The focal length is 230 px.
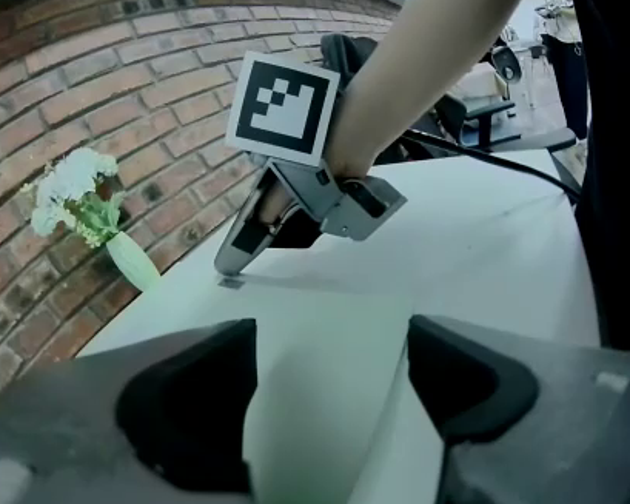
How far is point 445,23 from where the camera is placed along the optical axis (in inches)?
3.47

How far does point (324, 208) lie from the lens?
0.159m

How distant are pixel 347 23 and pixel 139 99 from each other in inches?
40.29

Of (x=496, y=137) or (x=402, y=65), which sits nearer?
(x=402, y=65)

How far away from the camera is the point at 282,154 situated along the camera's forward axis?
0.432 feet

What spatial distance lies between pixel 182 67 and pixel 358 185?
53.6cm

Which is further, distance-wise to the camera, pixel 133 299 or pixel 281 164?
pixel 133 299

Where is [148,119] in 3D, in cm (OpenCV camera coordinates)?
(-34.8, -25.4, 37.1)

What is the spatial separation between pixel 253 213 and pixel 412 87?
14.3 centimetres

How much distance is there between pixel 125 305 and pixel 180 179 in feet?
0.933

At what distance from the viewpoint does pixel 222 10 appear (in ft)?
1.299

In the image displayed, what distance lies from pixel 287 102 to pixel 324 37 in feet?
2.324

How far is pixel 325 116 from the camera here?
0.411 ft

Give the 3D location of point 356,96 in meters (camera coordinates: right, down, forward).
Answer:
(0.027, -0.102, 0.130)

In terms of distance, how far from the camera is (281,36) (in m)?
0.545

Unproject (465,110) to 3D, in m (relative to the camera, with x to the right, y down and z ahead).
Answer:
(0.749, -0.668, 0.873)

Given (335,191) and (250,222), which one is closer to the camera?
(335,191)

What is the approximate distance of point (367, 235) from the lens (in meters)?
0.194

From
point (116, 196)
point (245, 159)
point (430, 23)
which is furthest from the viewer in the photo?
point (245, 159)

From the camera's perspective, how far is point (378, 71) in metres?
0.119

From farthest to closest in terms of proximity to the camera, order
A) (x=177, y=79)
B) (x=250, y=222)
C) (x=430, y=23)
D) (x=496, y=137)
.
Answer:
1. (x=496, y=137)
2. (x=177, y=79)
3. (x=250, y=222)
4. (x=430, y=23)

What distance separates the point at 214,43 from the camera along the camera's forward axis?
418 millimetres

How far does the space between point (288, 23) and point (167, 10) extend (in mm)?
421
